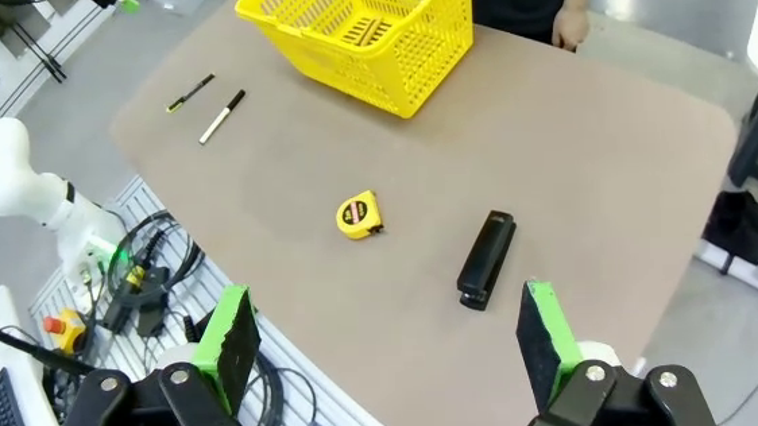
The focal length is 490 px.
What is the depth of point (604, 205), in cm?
57.2
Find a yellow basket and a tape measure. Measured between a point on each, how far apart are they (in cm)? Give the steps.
Yellow basket: pixel (367, 8), depth ≈ 94.9 cm
Tape measure: pixel (358, 217), depth ≈ 66.3 cm
Gap in the image plane ≈ 36.8 cm
Depth gap = 94.9 - 66.3 = 28.6 cm
Total distance = √(gap in the image plane² + depth gap²) = √(36.8² + 28.6²) = 46.6 cm
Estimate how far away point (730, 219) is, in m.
1.23
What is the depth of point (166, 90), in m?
1.08
